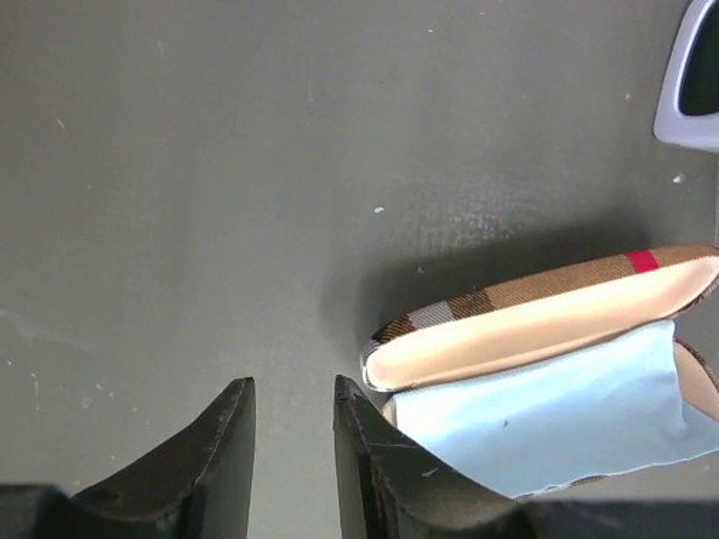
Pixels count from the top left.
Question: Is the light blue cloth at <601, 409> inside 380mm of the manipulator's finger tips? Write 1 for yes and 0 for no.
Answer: 1

